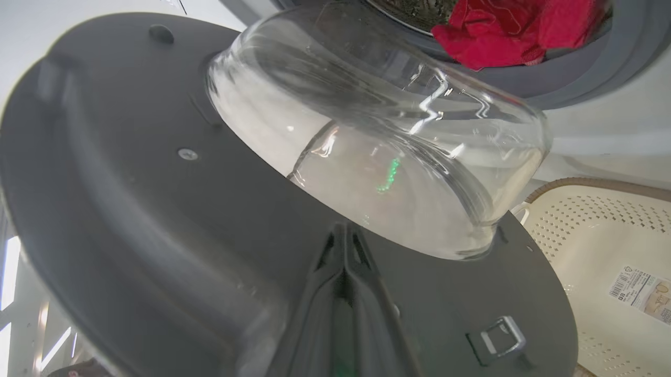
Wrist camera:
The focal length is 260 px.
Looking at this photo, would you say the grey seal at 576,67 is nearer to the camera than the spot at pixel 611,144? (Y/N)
Y.

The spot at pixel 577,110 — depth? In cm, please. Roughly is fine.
28 centimeters.

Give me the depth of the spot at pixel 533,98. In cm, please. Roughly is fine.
28 centimeters.

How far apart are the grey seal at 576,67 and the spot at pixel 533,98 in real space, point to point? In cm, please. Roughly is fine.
5 centimeters.

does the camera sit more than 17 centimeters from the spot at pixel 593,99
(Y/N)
Y.

